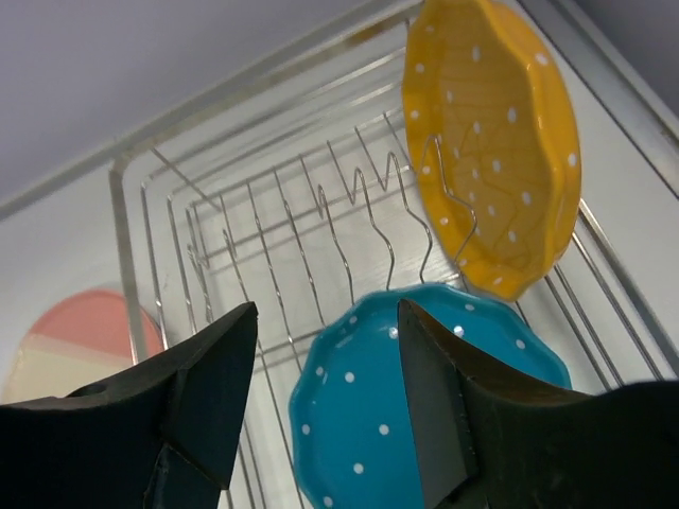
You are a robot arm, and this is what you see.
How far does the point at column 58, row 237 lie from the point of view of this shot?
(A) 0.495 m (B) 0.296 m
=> A
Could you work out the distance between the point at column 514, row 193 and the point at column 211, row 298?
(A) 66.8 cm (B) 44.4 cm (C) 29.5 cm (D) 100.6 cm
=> C
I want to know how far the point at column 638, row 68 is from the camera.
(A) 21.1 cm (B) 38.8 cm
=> B
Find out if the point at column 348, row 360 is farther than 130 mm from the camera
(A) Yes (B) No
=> A
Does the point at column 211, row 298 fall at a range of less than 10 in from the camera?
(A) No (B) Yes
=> A
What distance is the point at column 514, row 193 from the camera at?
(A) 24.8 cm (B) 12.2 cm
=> A
